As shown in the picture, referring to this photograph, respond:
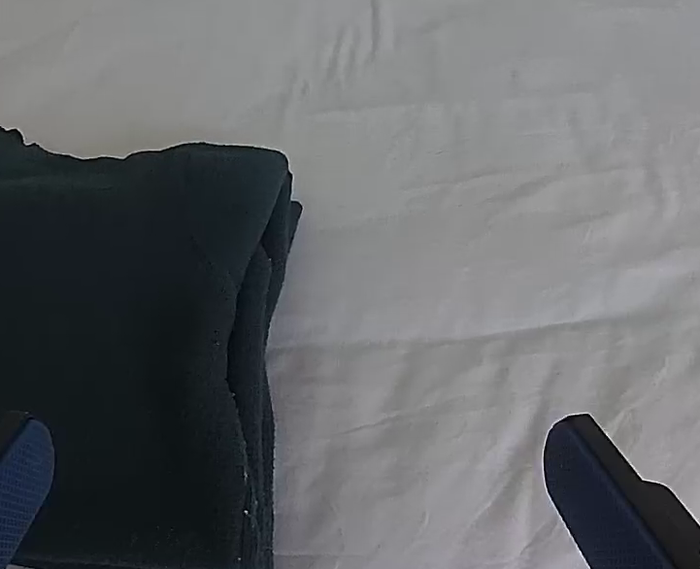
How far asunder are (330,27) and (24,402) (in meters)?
0.449

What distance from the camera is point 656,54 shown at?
489 millimetres

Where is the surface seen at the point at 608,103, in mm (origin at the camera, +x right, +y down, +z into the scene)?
(209, -141, 435)

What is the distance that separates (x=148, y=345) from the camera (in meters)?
0.247

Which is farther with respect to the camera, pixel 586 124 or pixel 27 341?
pixel 586 124

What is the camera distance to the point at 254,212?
302 millimetres

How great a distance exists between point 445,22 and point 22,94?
1.363 feet

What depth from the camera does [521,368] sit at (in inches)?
11.12

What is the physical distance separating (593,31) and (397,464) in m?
0.479

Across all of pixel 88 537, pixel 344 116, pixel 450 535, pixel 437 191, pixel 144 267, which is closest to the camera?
pixel 88 537

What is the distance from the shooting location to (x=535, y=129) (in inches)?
16.31

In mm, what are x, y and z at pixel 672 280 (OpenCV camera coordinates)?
(186, 0, 312)

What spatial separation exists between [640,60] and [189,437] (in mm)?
498

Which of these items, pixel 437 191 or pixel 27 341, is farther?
pixel 437 191

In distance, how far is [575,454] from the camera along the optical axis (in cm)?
10.3

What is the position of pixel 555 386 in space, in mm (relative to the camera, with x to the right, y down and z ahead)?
(99, 50, 274)

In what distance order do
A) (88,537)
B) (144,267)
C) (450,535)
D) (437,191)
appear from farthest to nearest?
(437,191) > (144,267) > (450,535) > (88,537)

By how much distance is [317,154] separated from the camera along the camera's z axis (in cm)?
40.7

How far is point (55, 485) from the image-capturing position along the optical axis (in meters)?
0.206

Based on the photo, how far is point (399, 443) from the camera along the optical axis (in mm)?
260

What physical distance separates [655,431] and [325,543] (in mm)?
157

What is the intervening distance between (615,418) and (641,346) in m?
0.049
